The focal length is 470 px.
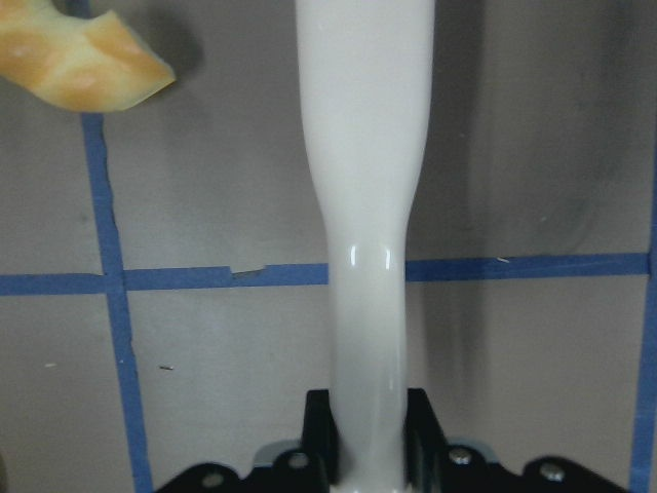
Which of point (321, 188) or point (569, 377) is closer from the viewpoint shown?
point (321, 188)

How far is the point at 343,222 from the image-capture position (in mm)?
135

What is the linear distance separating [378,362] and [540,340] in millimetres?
115

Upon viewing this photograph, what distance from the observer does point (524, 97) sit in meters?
0.196

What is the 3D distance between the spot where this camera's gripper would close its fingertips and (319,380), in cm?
6.9

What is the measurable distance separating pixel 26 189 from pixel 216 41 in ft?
0.355

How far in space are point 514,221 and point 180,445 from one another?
19.3cm

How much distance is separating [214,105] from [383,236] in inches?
4.29

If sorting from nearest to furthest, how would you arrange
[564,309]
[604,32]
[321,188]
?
[321,188] → [604,32] → [564,309]

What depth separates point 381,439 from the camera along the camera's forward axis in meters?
0.136

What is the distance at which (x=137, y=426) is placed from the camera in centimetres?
23.5

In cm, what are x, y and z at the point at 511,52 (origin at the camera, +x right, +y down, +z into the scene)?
(7.2, -7.8, 19.3)

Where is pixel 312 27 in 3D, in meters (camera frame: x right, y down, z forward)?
(-0.006, -0.058, 0.127)

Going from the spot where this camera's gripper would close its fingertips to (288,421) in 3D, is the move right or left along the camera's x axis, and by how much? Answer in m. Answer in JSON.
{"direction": "left", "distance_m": 0.033}

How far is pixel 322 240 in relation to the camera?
211 mm

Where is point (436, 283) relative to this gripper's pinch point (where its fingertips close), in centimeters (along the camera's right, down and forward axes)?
(3.5, -4.2, 5.4)

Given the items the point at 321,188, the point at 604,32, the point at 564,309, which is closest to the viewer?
the point at 321,188

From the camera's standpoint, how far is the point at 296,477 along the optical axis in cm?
10.6

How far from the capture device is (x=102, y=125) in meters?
0.206

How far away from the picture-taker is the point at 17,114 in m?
0.206

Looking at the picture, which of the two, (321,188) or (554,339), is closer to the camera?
(321,188)

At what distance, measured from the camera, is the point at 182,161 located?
0.679 feet

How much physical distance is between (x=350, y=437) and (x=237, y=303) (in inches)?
3.96

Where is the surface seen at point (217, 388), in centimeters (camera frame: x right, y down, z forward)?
(-5.7, 7.0, 22.9)

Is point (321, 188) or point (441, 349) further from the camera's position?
point (441, 349)

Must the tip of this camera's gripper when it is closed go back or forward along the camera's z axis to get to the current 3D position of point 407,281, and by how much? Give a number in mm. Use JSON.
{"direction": "forward", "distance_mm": 54}

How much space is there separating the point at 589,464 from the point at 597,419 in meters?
0.024
